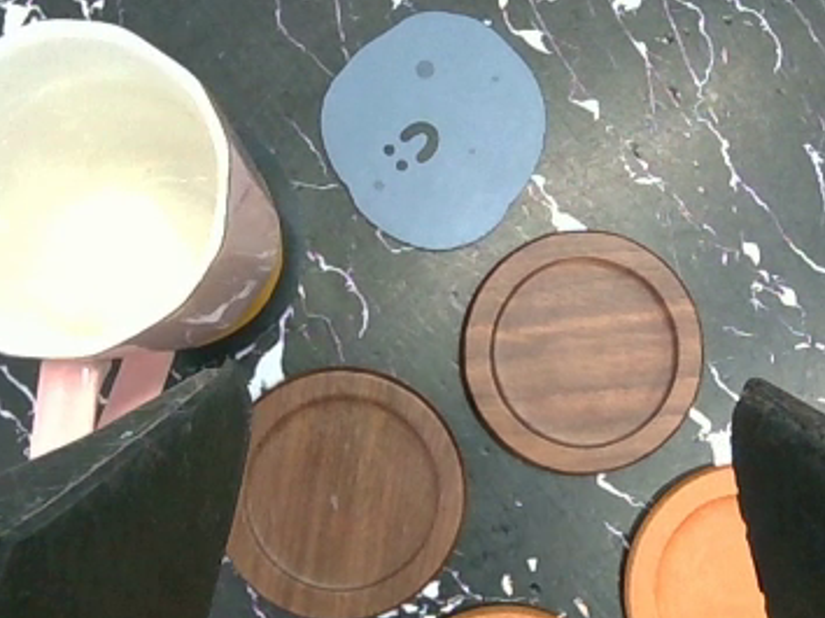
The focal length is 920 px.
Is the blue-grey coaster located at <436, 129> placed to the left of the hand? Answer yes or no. Yes
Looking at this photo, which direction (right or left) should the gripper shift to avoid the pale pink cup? Right
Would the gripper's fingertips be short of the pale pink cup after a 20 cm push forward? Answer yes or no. No
